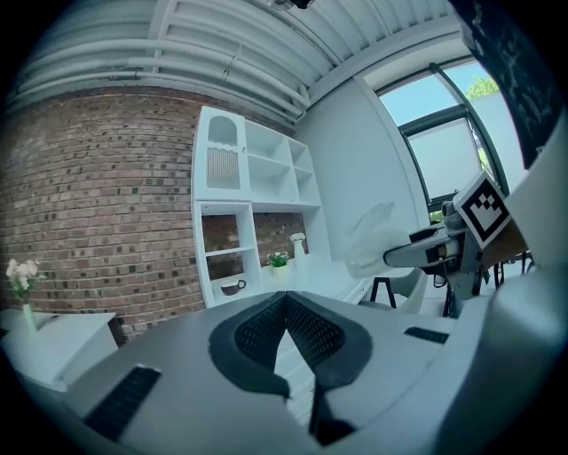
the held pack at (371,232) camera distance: 18.4 centimetres
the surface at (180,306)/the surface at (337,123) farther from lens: The surface at (337,123)
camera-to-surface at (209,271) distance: 77.7 centimetres
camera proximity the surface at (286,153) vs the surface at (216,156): The surface at (216,156)
